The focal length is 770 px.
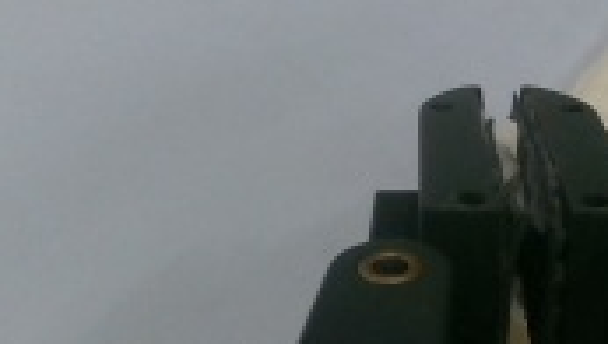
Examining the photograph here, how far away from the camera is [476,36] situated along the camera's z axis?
0.603 feet

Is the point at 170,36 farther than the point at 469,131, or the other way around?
the point at 170,36

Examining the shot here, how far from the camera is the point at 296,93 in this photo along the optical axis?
0.587 feet

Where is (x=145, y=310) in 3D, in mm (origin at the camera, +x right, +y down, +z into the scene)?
(-29, 26, 153)

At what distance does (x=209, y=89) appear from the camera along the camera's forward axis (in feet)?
0.60

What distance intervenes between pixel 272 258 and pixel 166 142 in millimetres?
37

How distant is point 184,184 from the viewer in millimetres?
168

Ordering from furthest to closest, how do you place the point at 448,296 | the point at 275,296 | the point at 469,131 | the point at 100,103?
the point at 100,103, the point at 275,296, the point at 469,131, the point at 448,296

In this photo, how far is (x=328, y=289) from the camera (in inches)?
2.90

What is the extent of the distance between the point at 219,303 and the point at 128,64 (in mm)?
66

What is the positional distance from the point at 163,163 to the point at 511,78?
0.08 meters

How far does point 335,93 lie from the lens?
0.18 metres

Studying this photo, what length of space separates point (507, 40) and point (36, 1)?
0.12m

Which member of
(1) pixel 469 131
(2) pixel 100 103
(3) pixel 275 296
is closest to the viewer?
(1) pixel 469 131

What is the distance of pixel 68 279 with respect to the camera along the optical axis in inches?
6.22

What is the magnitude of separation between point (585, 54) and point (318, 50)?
65mm

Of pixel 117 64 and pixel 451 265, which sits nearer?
pixel 451 265

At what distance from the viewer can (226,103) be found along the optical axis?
17.9 centimetres

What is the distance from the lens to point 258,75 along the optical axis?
0.18 metres

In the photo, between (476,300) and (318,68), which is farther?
(318,68)

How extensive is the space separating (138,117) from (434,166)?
104mm

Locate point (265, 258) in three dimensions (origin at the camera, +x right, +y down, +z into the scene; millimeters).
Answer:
(-7, 17, 157)

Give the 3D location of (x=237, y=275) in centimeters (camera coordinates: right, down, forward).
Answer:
(-1.2, 2.0, 15.6)
